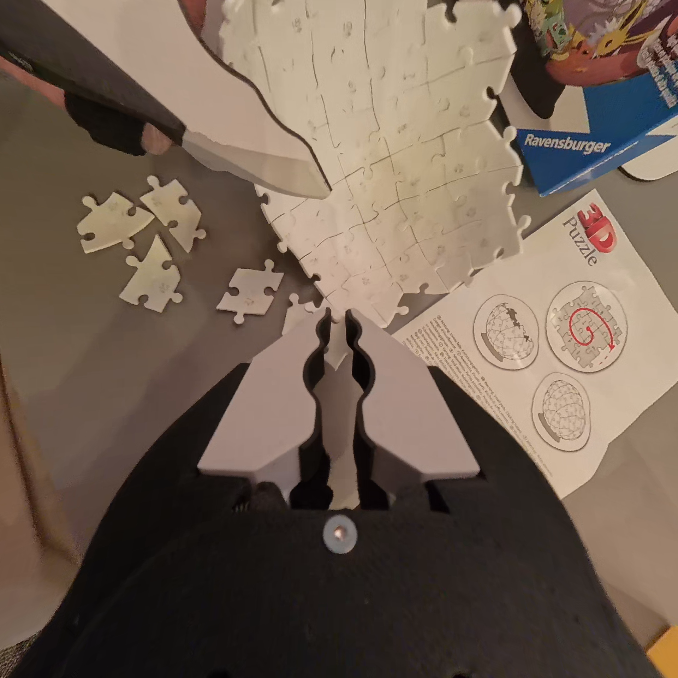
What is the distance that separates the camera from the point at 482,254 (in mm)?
142

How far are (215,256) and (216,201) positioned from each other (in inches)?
1.31

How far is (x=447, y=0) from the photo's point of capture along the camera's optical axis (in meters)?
0.195

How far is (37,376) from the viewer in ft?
0.499

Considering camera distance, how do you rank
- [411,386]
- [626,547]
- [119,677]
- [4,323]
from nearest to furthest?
1. [119,677]
2. [411,386]
3. [4,323]
4. [626,547]

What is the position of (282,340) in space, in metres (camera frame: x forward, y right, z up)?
(0.107, -0.021, 0.000)

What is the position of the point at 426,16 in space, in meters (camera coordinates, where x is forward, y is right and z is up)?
(0.109, 0.033, 0.124)

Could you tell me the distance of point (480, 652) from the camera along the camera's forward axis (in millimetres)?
38

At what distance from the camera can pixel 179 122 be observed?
0.085 m

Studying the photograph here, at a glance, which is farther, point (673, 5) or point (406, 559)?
point (673, 5)

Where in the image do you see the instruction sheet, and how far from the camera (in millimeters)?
(543, 367), 193 millimeters

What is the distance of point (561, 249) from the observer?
20.0cm

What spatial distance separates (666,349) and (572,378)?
81 millimetres

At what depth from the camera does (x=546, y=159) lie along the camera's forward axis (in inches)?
6.93

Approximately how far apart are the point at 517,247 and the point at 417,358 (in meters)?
0.080

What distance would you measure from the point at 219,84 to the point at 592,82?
0.621ft

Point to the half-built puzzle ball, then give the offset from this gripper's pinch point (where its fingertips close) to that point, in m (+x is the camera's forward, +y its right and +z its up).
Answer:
(396, 165), offset (-0.001, 0.030, 0.078)

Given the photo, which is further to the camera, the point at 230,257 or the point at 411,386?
the point at 230,257

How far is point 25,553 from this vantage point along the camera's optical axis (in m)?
0.165
